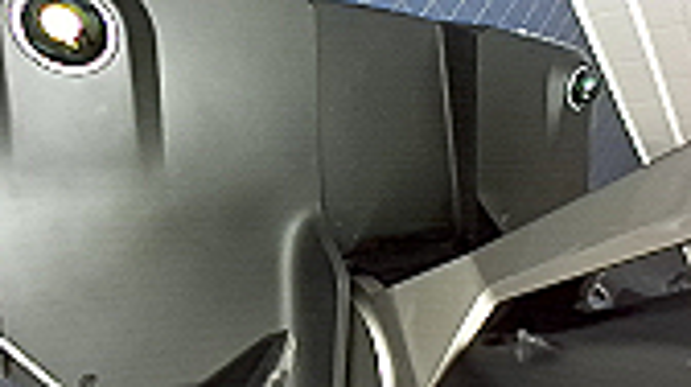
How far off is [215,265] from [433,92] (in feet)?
0.972

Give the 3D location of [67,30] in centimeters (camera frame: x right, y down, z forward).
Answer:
(-15.8, -10.0, 21.2)

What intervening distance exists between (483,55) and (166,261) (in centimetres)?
36.7

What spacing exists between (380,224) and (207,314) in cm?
18.5

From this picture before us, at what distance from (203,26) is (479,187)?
1.011 feet

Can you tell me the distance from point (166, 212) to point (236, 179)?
55mm

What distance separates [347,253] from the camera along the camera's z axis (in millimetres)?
364

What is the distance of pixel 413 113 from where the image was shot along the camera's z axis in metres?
0.402

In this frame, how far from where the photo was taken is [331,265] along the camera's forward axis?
296 millimetres

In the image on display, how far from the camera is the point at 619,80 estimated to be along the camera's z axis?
0.883 m

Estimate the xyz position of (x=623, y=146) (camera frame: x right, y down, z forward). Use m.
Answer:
(0.827, -0.168, 1.071)

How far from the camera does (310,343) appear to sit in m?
0.313

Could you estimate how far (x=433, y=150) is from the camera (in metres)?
0.412

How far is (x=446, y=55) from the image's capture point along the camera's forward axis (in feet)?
1.383

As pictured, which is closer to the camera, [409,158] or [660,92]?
[409,158]

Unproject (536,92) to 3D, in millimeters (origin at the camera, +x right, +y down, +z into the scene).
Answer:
(235, -133, 438)

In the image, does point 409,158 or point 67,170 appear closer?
point 67,170

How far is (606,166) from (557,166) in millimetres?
782

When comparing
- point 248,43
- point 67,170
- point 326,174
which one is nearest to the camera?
point 67,170

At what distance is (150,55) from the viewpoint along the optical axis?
24.9cm

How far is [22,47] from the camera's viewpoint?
0.702 feet

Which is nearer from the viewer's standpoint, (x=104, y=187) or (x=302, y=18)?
(x=104, y=187)

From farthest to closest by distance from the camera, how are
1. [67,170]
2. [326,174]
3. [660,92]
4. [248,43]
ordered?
[660,92]
[326,174]
[248,43]
[67,170]
